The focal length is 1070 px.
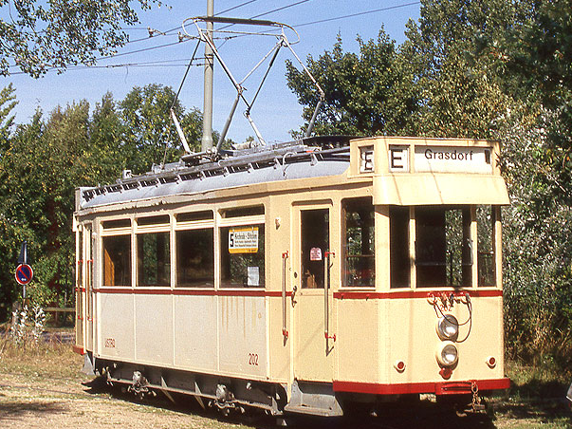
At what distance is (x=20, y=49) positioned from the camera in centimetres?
2381

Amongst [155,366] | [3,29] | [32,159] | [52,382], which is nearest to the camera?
[155,366]

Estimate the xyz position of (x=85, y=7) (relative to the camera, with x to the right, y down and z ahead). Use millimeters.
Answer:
(-4586, -4747, 24565)

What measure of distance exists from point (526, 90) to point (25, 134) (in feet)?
119

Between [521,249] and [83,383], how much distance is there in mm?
8422

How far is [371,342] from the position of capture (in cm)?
1134

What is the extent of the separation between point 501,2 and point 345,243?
142 feet

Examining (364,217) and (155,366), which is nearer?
(364,217)

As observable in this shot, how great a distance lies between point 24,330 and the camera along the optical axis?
992 inches

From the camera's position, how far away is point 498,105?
2391cm

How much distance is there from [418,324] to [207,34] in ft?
26.9

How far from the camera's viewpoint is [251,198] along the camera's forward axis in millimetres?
12926

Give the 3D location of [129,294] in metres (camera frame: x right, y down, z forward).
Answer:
(-2.35, 1.20, 16.02)

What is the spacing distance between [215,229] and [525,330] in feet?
29.0

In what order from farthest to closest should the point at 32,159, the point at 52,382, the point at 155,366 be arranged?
the point at 32,159 > the point at 52,382 > the point at 155,366

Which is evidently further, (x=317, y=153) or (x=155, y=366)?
(x=155, y=366)

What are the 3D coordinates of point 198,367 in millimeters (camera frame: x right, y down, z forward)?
(-1162, 2039, 14184)

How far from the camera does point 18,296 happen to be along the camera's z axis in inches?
1725

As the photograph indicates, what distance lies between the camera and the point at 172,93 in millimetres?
60133

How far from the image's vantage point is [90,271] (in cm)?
1764

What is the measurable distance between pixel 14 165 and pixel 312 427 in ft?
108

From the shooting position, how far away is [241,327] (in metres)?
13.1

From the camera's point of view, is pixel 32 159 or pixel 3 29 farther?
pixel 32 159
